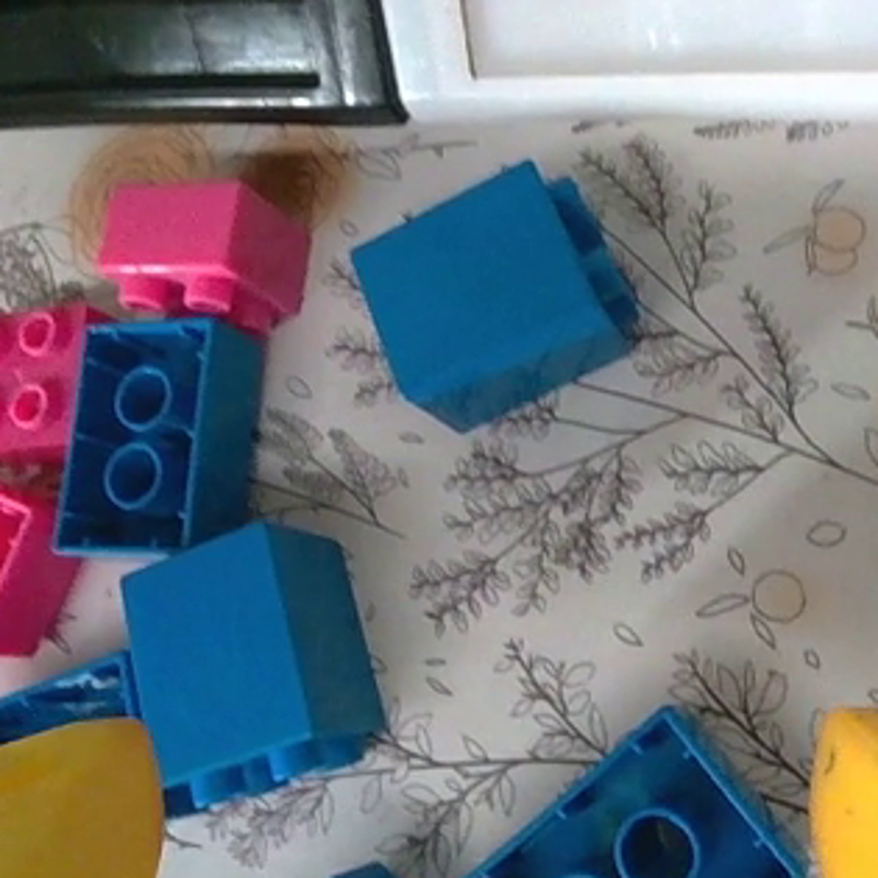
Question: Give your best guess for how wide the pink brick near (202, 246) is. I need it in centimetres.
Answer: The pink brick near (202, 246) has a width of 2.7 cm.

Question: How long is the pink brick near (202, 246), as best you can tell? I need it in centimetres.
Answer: In the real world, the longest dimension of the pink brick near (202, 246) is about 4.1 cm.

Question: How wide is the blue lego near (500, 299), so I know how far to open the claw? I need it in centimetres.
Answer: The true width of the blue lego near (500, 299) is 4.8 cm.

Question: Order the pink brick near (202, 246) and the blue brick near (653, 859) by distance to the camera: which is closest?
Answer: Measured from the camera, the closer of the pink brick near (202, 246) and the blue brick near (653, 859) is the blue brick.

